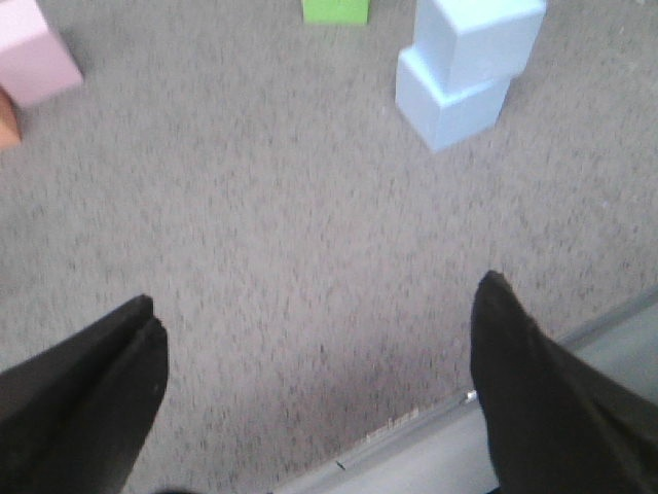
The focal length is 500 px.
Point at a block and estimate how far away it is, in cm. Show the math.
Location: (444, 117)
Edge pixels: (396, 90), (495, 123)
Apparent size = sqrt((495 - 396)^2 + (123 - 90)^2) = 104 px
Real size: about 8.3 cm
Depth = focal length * real size / apparent size = 500 * 8.3 / 104 = 39.9 cm
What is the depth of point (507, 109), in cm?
42.0
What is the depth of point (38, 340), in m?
0.355
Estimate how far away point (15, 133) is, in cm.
43.5
